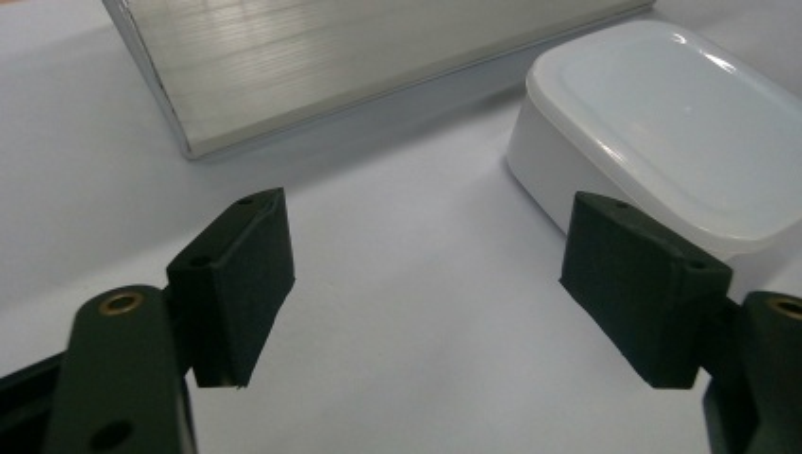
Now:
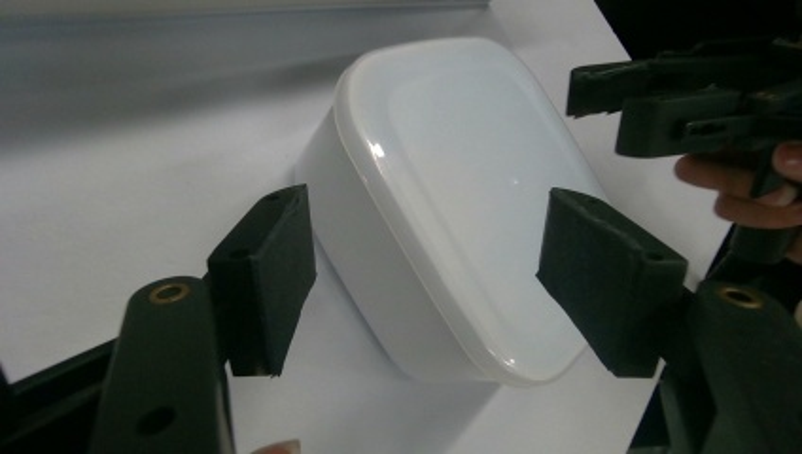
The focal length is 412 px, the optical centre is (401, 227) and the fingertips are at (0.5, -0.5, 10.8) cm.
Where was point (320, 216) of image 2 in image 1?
[530, 175]
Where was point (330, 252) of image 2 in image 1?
[542, 203]
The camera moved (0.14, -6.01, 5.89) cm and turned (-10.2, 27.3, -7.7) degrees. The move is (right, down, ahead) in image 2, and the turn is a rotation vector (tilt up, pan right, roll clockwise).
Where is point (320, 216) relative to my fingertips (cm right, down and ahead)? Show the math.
Same point in image 1: (530, 175)
Lens distortion: small
Corrected for the turn = (530, 175) rotated by (10.2, -27.3, 7.7) degrees = (341, 105)
Parallax in y = 105 - 216 = -111 px
Pixels from centre = 105 - 227 = -122 px
Depth = (focal length * move down - pixels from centre * move ahead) / parallax = (412 * (-6.01) - (-122) * 5.89) / (-111) = (-2476.12 - (-718.58)) / (-111) = -1757.54 / (-111) = 15.8 cm
Right of the camera = (x - centre x) * depth / focal length = (320 - 401) * 15.8 / 412 = -3.1 cm
Down from the camera = (y - centre y) * depth / focal length = (216 - 227) * 15.8 / 412 = -0.4 cm
From the fingertips = (right, down, depth) - fingertips = (-3.1, -0.4, 15.8) - (0.5, -0.5, 10.8) = (-3.6, 0.1, 5.0) cm
Between the fingers? no
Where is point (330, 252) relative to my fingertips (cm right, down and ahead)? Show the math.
Same point in image 1: (542, 203)
Lens distortion: small
Corrected for the turn = (542, 203) rotated by (10.2, -27.3, 7.7) degrees = (348, 135)
Parallax in y = 135 - 252 = -117 px
Pixels from centre = 135 - 227 = -92 px
Depth = (focal length * move down - pixels from centre * move ahead) / parallax = (412 * (-6.01) - (-92) * 5.89) / (-117) = (-2476.12 - (-541.88)) / (-117) = -1934.24 / (-117) = 16.5 cm
Right of the camera = (x - centre x) * depth / focal length = (330 - 401) * 16.5 / 412 = -2.8 cm
Down from the camera = (y - centre y) * depth / focal length = (252 - 227) * 16.5 / 412 = 1.0 cm
From the fingertips = (right, down, depth) - fingertips = (-2.8, 1.0, 16.5) - (0.5, -0.5, 10.8) = (-3.3, 1.5, 5.7) cm
Between the fingers? no
